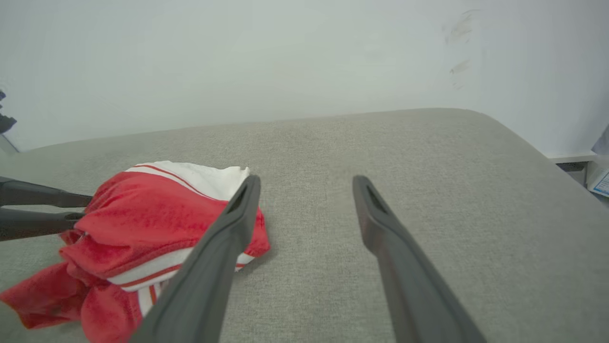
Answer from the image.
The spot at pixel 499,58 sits 21.3 inches from the camera.
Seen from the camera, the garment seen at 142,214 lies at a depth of 6.9 inches.
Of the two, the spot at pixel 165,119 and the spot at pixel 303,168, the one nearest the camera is the spot at pixel 303,168.
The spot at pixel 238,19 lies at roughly 20.2 inches from the camera.
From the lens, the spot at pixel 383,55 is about 21.6 inches away.
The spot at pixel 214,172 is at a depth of 11.4 inches.
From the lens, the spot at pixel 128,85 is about 23.9 inches away.
